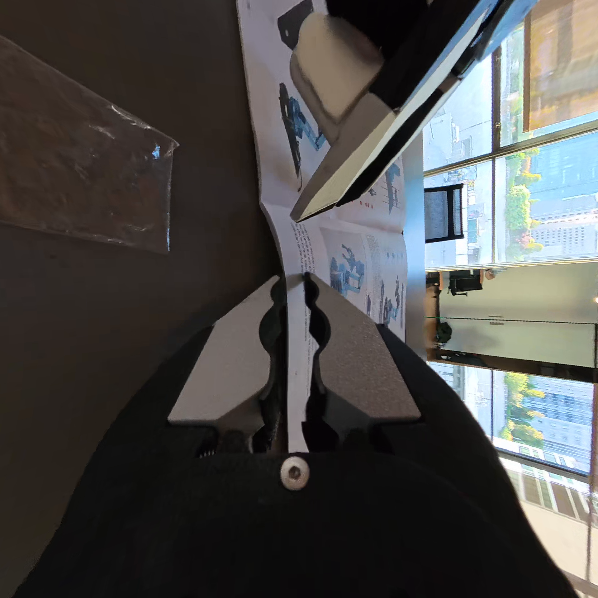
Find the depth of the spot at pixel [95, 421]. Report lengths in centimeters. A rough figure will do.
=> Roughly 8 cm from the viewpoint.
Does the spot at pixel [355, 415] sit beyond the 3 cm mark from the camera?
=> Yes
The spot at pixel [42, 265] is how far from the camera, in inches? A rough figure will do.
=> 3 in from the camera.
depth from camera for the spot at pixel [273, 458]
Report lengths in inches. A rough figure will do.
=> Somewhere near 2 in.
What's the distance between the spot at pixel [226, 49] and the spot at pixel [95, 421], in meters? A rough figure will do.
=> Roughly 0.17 m in a straight line.
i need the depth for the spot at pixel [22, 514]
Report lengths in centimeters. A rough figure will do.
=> Looks like 7 cm.
